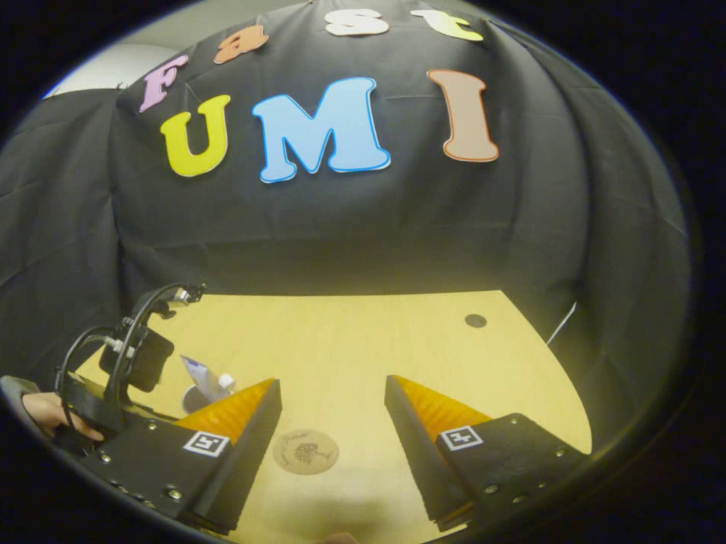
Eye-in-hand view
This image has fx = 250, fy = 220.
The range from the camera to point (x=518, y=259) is 54.3 centimeters.
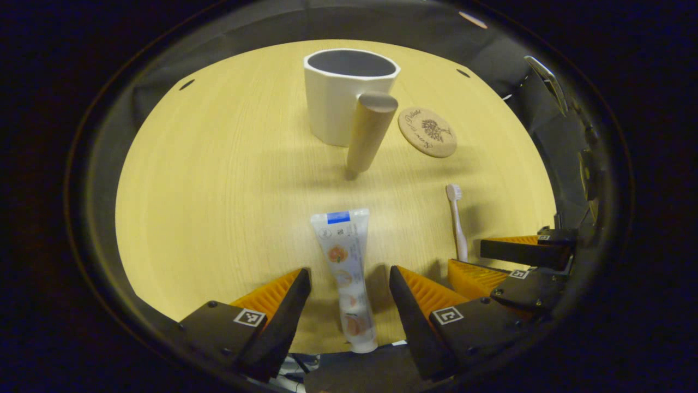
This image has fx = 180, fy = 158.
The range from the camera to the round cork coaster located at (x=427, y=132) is 20.2 centimeters.
